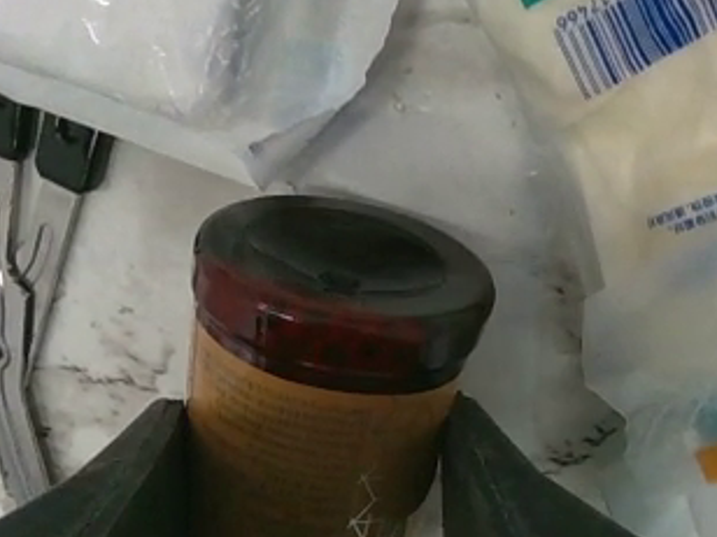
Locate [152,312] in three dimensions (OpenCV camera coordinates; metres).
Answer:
(-0.041, 0.009, 0.181)

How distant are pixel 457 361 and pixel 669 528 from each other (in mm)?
39

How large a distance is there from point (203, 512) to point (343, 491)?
22 mm

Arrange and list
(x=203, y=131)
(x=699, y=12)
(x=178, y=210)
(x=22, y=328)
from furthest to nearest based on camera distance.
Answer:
(x=22, y=328), (x=178, y=210), (x=203, y=131), (x=699, y=12)

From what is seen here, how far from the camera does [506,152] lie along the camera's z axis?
14.7 centimetres

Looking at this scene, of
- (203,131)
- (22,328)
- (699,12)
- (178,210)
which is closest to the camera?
(699,12)

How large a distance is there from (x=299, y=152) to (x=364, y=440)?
5.1cm

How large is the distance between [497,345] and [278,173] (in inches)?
1.88

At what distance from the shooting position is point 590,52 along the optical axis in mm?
124

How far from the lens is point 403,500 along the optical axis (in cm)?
13.2

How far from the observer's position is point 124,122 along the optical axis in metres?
0.156

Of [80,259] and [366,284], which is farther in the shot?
[80,259]

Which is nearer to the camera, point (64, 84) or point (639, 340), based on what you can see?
point (639, 340)

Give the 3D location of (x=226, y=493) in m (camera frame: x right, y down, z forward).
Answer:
(-0.019, 0.033, 0.131)

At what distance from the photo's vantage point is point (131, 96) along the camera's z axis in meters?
0.141

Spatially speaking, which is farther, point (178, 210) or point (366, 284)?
point (178, 210)

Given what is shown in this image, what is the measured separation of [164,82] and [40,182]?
0.178 ft

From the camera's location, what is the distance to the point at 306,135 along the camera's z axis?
14.7cm

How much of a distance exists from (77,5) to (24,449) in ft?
0.359

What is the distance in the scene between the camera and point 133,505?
101mm

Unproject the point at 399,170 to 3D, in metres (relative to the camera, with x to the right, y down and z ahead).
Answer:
(0.007, -0.016, 0.155)

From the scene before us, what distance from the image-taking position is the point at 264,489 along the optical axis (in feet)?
0.419

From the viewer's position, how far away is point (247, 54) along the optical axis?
0.439ft
